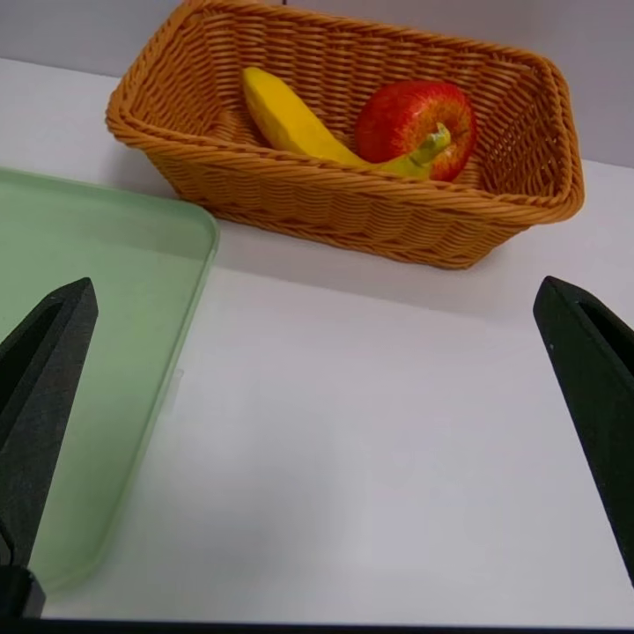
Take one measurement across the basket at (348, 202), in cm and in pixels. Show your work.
True size ≈ 29.7 cm
Opposite edges: (118, 85), (584, 180)
Apparent size = √((584 − 118)² + (180 − 85)²) = 476 px
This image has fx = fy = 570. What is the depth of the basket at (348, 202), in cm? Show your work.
Depth = focal length × true size / apparent size = 570 × 29.7 / 476 = 35.6 cm
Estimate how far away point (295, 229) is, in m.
0.413
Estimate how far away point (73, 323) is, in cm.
10.5
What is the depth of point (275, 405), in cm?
33.3
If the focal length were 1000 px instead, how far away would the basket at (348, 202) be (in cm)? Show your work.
Depth = focal length × true size / apparent size = 1000 × 29.7 / 476 = 62.4 cm
